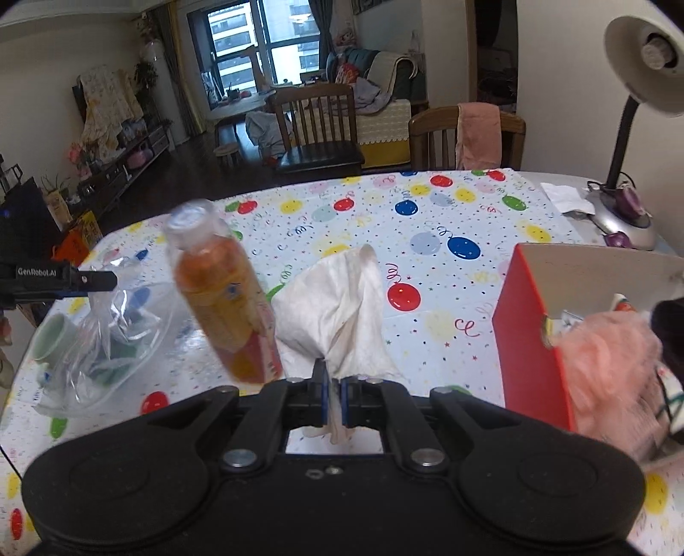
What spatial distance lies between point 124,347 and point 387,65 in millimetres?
2142

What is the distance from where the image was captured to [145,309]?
1.345 ft

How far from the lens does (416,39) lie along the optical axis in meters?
1.52

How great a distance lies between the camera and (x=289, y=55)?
365.6cm

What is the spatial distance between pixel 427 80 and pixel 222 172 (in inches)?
79.05

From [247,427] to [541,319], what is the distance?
21.6 centimetres

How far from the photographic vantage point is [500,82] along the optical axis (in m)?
2.52

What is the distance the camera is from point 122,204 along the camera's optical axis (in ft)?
8.85

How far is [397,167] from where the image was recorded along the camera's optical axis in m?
1.90

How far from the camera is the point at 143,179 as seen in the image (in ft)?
10.20

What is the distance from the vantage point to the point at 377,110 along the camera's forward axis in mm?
1602

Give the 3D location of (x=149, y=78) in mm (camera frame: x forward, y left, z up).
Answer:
(3000, 2492, 2851)

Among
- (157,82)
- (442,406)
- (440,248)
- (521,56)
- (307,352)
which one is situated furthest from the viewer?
(157,82)

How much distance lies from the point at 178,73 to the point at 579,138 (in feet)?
15.72

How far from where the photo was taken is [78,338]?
0.33 m

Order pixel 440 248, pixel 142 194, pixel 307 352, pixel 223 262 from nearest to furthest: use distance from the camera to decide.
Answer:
pixel 307 352
pixel 223 262
pixel 440 248
pixel 142 194

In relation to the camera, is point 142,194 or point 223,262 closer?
point 223,262

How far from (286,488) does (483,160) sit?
1.13m

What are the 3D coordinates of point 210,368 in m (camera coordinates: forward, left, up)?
(0.330, 0.140, -0.086)

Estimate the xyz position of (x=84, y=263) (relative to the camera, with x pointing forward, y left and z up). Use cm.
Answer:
(55.4, 56.9, 6.3)

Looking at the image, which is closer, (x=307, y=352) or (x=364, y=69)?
(x=307, y=352)

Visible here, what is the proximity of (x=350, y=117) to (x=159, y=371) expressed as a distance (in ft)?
5.45
